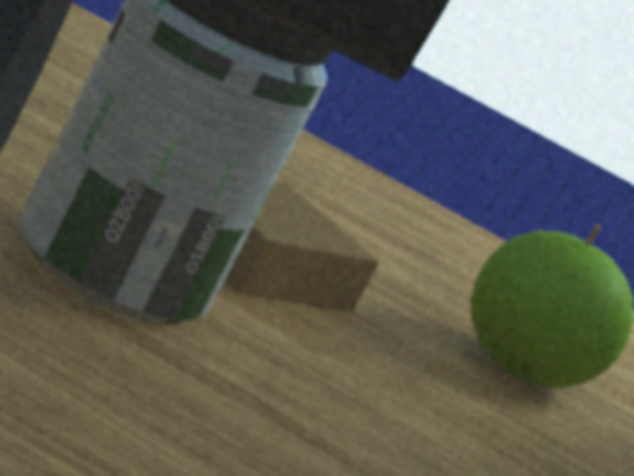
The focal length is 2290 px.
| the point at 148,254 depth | 83.7 cm. |
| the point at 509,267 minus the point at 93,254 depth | 15.6 cm. |
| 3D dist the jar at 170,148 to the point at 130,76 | 3.0 cm. |
